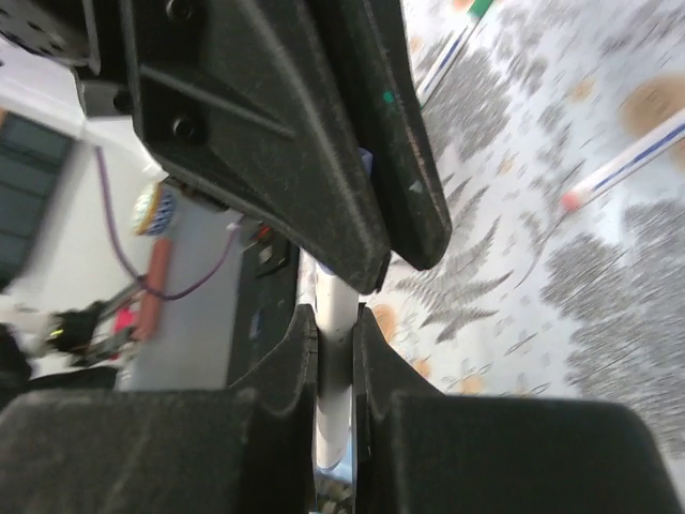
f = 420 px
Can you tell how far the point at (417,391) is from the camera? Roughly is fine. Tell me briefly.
Maybe 79 mm.

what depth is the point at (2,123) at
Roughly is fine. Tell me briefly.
2140 mm, roughly.

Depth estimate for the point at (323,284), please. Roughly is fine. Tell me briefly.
Close to 115 mm.

